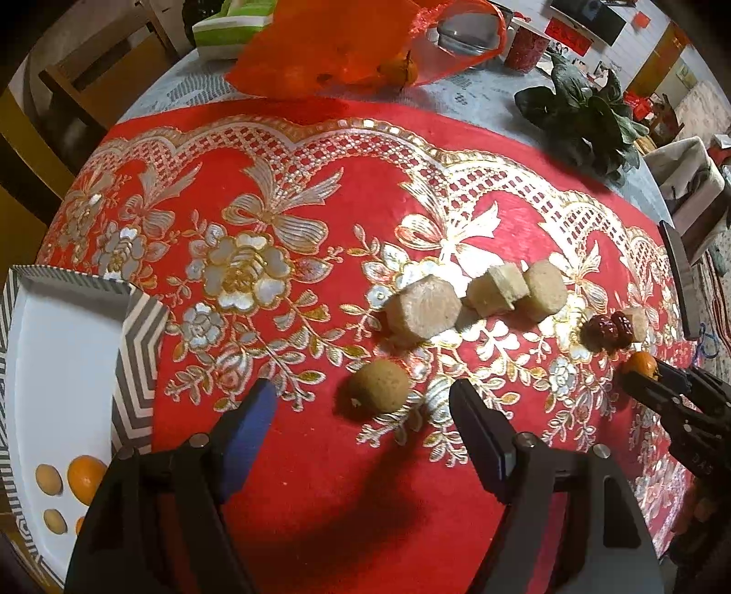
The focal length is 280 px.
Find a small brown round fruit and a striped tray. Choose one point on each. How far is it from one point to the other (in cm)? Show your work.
Small brown round fruit: pixel (378, 384), depth ~ 11.2 cm
Striped tray: pixel (137, 366), depth ~ 10.1 cm
Offset in the image plane ~ 11.5 cm
Depth offset = 11.2 - 10.1 = 1.1 cm
Distance = sqrt(offset in the image plane**2 + depth offset**2) = sqrt(11.5**2 + 1.1**2) = 11.6 cm
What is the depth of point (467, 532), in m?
0.110
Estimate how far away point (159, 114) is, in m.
0.183
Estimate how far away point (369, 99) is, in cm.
19.4
